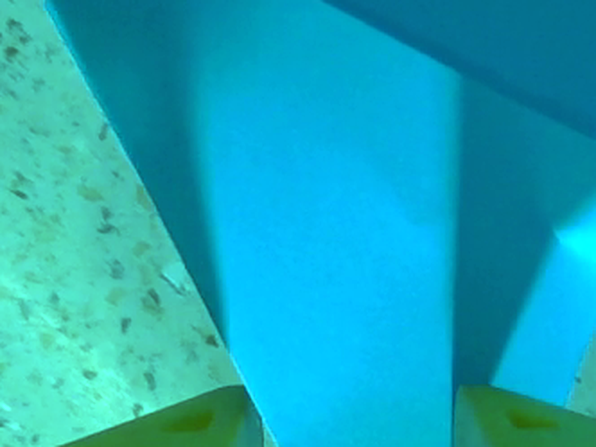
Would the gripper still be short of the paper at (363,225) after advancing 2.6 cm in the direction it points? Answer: no
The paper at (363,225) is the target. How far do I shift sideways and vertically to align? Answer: right 0.1 cm / up 2.1 cm
